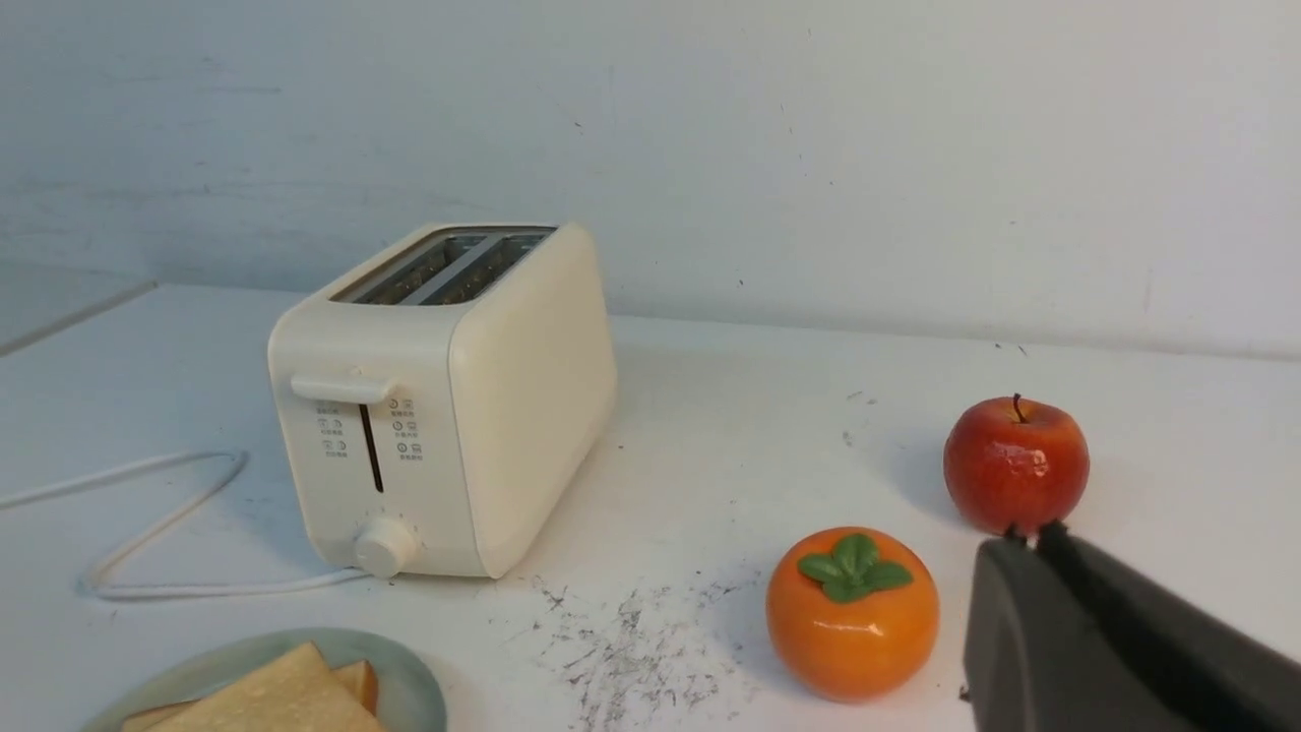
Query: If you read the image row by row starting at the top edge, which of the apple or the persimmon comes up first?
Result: The apple.
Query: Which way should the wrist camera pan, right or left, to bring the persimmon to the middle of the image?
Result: Right.
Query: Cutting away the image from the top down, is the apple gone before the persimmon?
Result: Yes.
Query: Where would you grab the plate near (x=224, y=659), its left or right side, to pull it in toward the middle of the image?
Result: Right.
